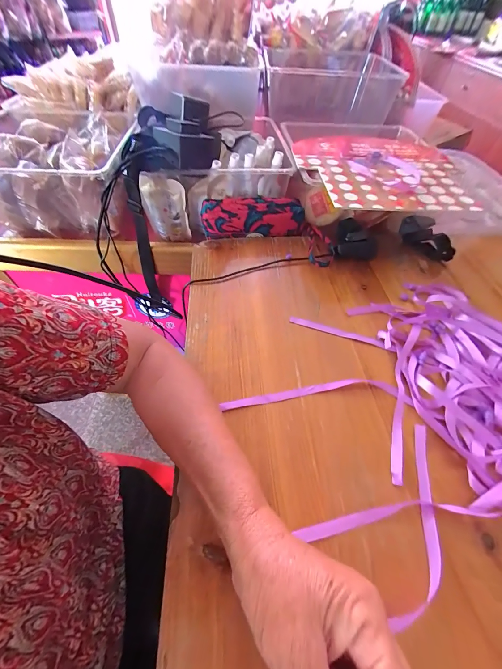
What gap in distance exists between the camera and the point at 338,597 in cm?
13.7

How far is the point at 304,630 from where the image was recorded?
0.129 metres

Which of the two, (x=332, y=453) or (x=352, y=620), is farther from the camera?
(x=332, y=453)

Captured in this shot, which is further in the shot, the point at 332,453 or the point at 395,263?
the point at 395,263

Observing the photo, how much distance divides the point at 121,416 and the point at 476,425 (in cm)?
108.9

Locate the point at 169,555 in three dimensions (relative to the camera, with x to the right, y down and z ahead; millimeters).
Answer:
(-70, 190, 227)

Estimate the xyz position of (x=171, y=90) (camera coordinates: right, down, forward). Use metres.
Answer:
(-0.158, -0.485, 0.526)

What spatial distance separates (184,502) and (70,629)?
0.149m

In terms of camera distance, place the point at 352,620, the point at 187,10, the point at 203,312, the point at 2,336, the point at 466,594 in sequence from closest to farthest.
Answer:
the point at 352,620 → the point at 2,336 → the point at 466,594 → the point at 203,312 → the point at 187,10

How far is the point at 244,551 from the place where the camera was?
0.161 m

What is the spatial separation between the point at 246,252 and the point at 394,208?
24.0 centimetres

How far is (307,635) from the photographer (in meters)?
0.129

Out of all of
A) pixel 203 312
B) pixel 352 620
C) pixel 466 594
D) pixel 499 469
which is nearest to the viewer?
pixel 352 620

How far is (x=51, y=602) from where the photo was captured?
219mm

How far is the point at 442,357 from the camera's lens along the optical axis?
0.329 meters

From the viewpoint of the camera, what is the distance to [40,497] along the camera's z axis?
0.722 feet

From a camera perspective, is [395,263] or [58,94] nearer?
[395,263]

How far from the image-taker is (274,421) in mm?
291

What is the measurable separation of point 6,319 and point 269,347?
0.261 m

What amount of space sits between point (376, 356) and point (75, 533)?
38.6 cm

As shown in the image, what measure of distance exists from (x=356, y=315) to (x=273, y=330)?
12.6cm

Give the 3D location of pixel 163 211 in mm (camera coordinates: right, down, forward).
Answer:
(-165, -231, 498)

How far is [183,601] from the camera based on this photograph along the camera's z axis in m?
0.211
